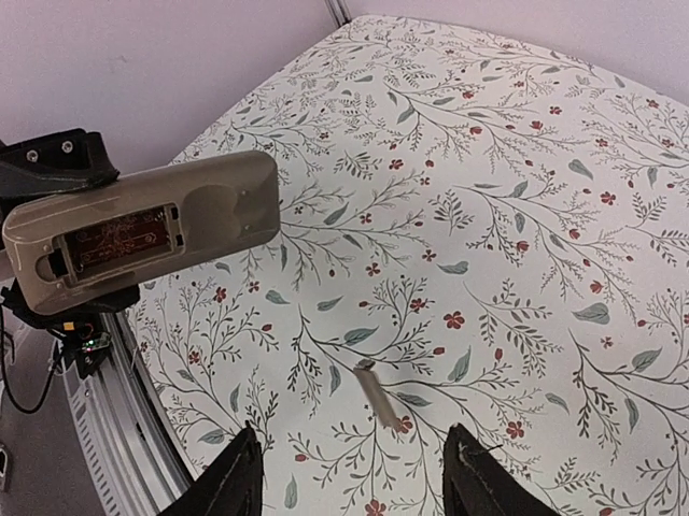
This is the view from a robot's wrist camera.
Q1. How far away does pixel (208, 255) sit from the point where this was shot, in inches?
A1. Roughly 6.4 in.

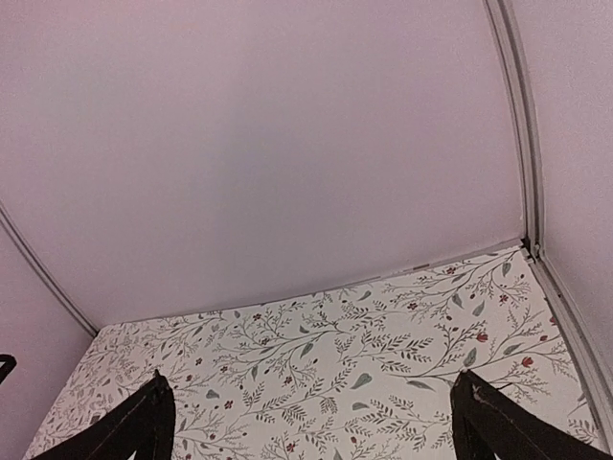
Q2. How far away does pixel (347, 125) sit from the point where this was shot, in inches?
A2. Roughly 17.7 in.

